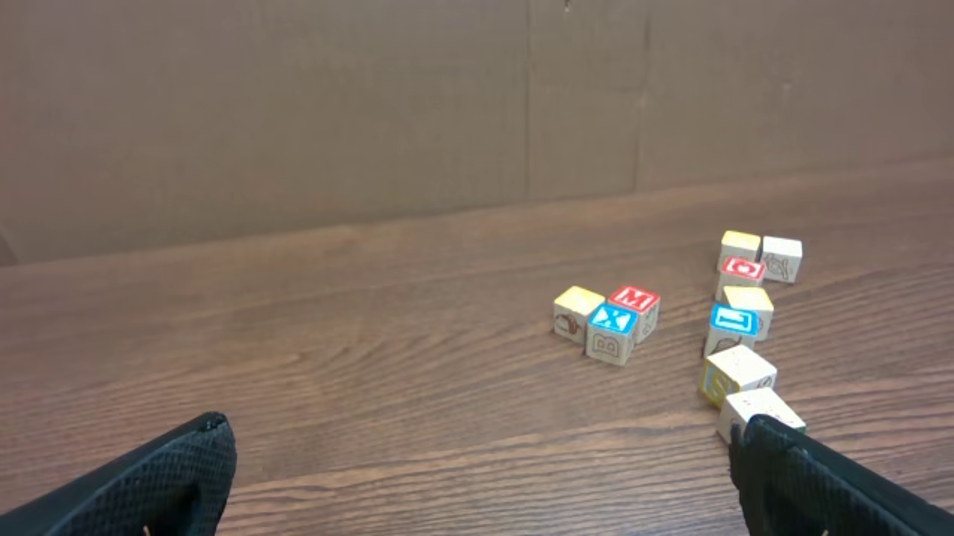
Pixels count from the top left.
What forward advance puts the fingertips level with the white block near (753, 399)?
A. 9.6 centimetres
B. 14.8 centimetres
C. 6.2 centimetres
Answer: B
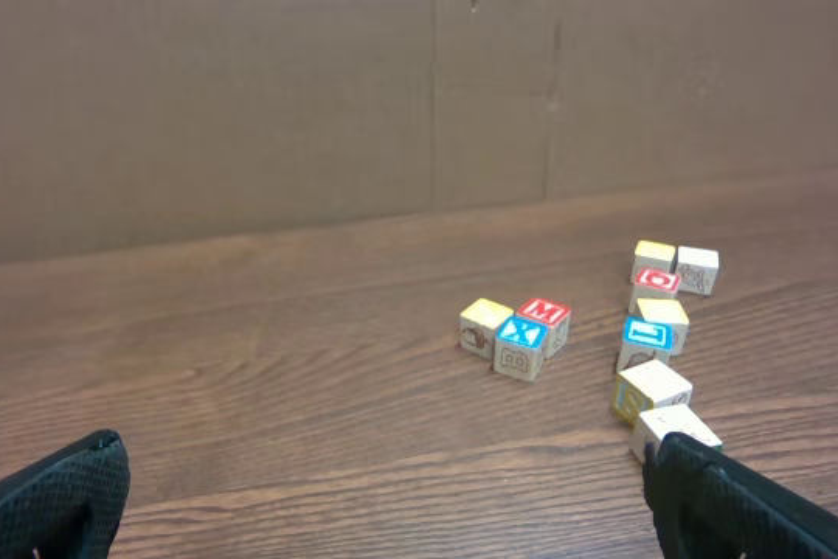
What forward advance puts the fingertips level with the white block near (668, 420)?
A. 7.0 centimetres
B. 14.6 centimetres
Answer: B
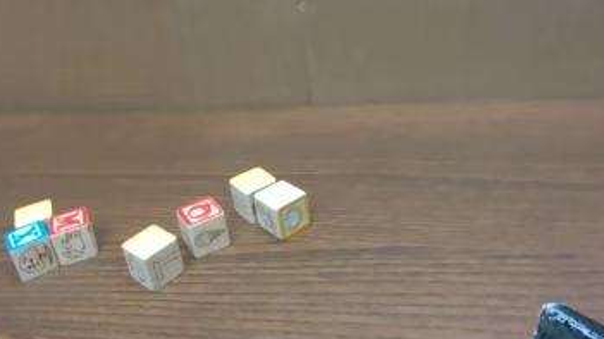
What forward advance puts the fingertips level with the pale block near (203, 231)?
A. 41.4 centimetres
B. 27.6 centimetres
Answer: B
